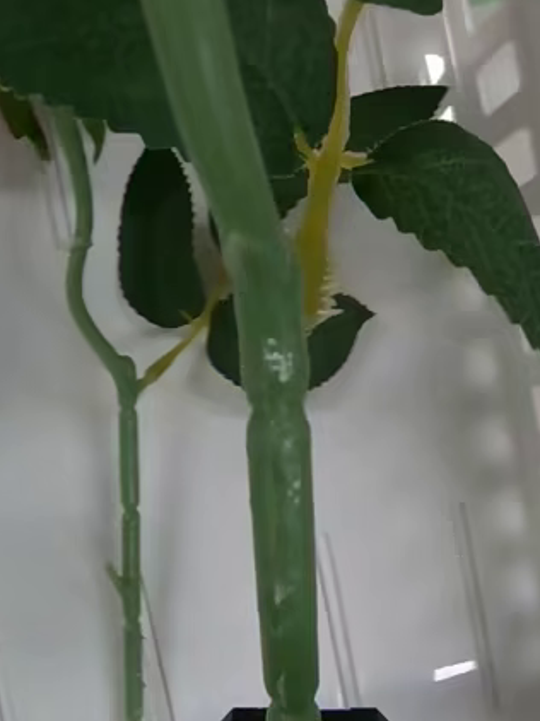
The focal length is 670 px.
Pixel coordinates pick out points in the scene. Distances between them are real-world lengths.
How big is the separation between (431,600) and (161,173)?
15.9 cm

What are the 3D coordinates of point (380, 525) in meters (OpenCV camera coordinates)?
(0.036, 0.053, 0.214)

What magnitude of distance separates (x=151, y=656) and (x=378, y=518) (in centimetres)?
8.4

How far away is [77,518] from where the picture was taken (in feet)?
0.67

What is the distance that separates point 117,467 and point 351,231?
104mm

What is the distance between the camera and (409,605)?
21.4 cm

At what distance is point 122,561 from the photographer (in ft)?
0.67

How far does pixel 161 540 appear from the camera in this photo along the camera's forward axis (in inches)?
8.15

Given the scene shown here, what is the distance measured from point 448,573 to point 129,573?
0.10 m

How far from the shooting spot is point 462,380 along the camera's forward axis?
8.57 inches

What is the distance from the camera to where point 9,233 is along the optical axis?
20.5 cm

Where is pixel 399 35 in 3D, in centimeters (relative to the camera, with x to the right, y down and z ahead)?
(4.2, -10.5, 21.9)

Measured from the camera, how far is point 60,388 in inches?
8.09

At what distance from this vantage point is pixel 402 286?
0.22 m

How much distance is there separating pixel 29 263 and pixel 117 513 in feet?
0.26

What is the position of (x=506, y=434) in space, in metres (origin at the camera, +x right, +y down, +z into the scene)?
(0.078, 0.024, 0.217)

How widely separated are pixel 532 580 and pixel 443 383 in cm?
7.2

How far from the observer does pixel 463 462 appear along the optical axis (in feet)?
0.71
